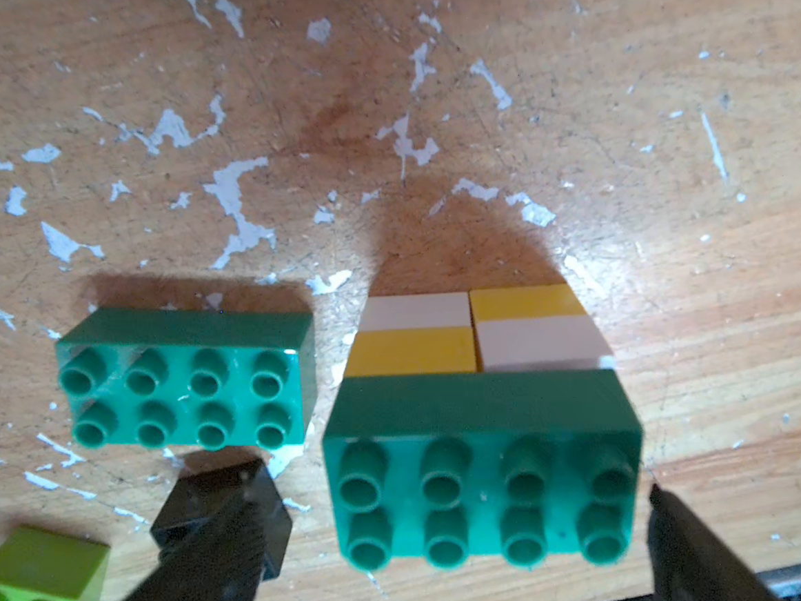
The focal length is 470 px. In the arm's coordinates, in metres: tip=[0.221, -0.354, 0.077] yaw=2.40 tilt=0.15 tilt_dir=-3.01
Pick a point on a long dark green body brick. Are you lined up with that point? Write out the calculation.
Long dark green body brick: at (483, 481)
Where the gripper would land: (448, 515)
Offset right in the image ≈ 0.007 m
Offset up in the image ≈ 0.007 m
Image right, in the arm's axes = (cos(yaw), sin(yaw)) = (cos(2.40), sin(2.40)) = (-0.737, 0.675)
Image up, in the arm's axes = (-sin(yaw), cos(yaw)) = (-0.675, -0.737)
Move = offset right × image right + offset up × image up = 0.007 × (-0.737, 0.675) + 0.007 × (-0.675, -0.737) = (-0.010, 0.000) m
Target = tip + move = (0.221, -0.354) + (-0.010, 0.000) = (0.211, -0.354) m
Distance to move = √((-0.010)² + 0.000²) = 0.010 m
Lined up (within 0.02 m)? 0.010 < 0.02, so yes
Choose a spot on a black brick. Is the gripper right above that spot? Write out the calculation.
Black brick: at (207, 495)
Where the gripper would land: (448, 515)
Offset right in the image ≈ -0.076 m
Offset up in the image ≈ -0.043 m, ignoring height (the point only appears above the landing spot because of the viewpoint)
Image right, in the arm's axes = (cos(yaw), sin(yaw)) = (cos(2.40), sin(2.40)) = (-0.737, 0.675)
Image up, in the arm's axes = (-sin(yaw), cos(yaw)) = (-0.675, -0.737)
Move = offset right × image right + offset up × image up = -0.076 × (-0.737, 0.675) + (-0.043) × (-0.675, -0.737) = (0.085, -0.020) m
Target = tip + move = (0.221, -0.354) + (0.085, -0.020) = (0.306, -0.374) m
Distance to move = √(0.085² + (-0.020)²) = 0.087 m
Lined up (within 0.02 m)? 0.087 ≥ 0.02, so no
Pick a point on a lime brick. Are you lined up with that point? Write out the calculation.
Lime brick: at (29, 595)
Where the gripper would land: (448, 515)
Offset right in the image ≈ -0.136 m
Offset up in the image ≈ -0.073 m
Image right, in the arm's axes = (cos(yaw), sin(yaw)) = (cos(2.40), sin(2.40)) = (-0.737, 0.675)
Image up, in the arm's axes = (-sin(yaw), cos(yaw)) = (-0.675, -0.737)
Move = offset right × image right + offset up × image up = -0.136 × (-0.737, 0.675) + (-0.073) × (-0.675, -0.737) = (0.150, -0.038) m
Target = tip + move = (0.221, -0.354) + (0.150, -0.038) = (0.371, -0.392) m
Distance to move = √(0.150² + (-0.038)²) = 0.155 m
Lined up (within 0.02 m)? 0.155 ≥ 0.02, so no
